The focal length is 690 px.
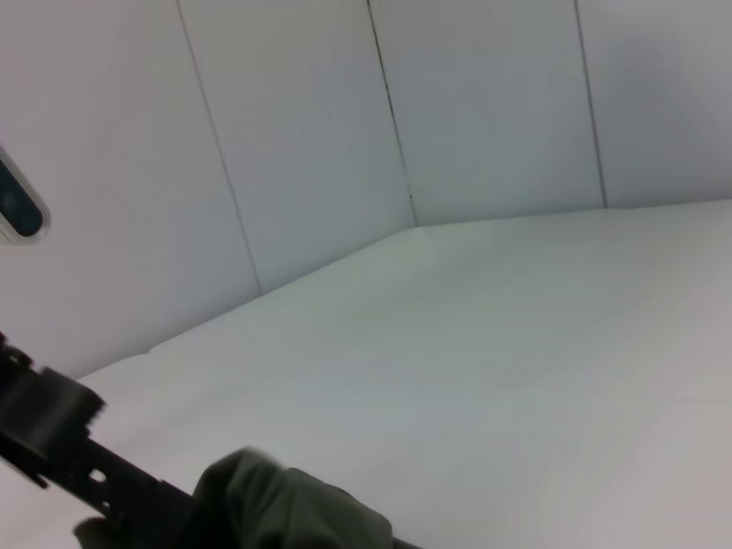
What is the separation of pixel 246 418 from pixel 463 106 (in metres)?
0.75

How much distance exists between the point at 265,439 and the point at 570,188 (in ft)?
2.36

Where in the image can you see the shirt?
[280,503]

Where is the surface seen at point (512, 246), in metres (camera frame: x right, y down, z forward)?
(0.199, -0.044, 0.986)

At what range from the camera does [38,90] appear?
857 mm

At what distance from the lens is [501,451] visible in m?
0.44

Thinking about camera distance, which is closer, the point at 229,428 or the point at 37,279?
the point at 229,428

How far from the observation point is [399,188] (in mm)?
1310

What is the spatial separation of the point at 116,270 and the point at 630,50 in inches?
29.83

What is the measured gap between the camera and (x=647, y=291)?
2.206ft

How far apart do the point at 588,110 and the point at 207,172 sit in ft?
1.86

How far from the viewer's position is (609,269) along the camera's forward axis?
774 millimetres

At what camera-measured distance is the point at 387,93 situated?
127.5cm

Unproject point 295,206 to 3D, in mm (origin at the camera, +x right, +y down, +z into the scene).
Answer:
(-127, -117, 1140)

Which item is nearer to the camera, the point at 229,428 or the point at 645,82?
the point at 229,428

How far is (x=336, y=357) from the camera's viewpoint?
70.5 cm

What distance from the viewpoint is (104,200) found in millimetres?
917

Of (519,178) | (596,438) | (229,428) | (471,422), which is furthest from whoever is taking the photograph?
(519,178)
